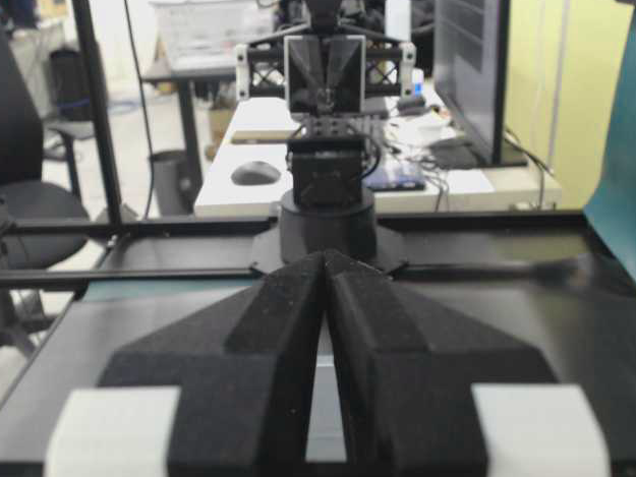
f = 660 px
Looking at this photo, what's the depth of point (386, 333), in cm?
9.4 centimetres, roughly.
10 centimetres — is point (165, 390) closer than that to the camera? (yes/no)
Yes.
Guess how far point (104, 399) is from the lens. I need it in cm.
Depth: 7.4 centimetres.
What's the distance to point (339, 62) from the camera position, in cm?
It's roughly 55.3 centimetres from the lens.
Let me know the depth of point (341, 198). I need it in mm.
Looks like 723 millimetres.
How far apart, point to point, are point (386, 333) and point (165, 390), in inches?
Roughly 1.3 inches in a straight line.
